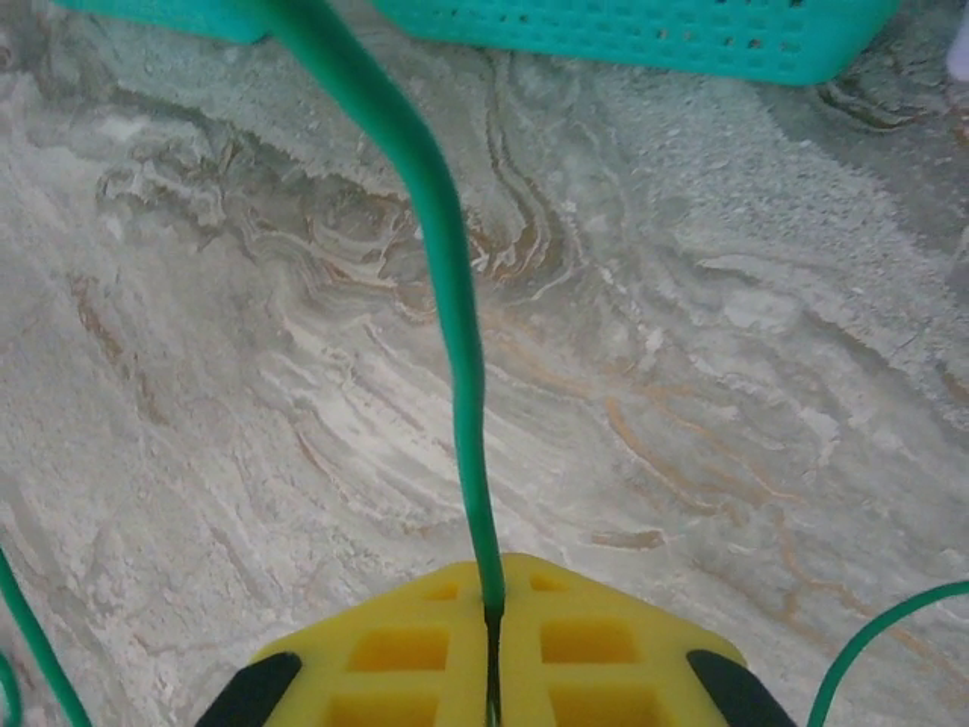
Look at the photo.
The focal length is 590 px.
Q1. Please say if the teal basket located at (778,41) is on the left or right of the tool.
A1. The answer is right.

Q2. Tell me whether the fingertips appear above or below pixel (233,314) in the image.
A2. The fingertips appear below pixel (233,314) in the image.

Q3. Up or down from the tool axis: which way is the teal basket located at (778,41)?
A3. You'd move up.

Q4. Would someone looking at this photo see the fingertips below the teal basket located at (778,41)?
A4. Yes.

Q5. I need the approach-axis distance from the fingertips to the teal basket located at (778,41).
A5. 14.1 cm from the fingertips.

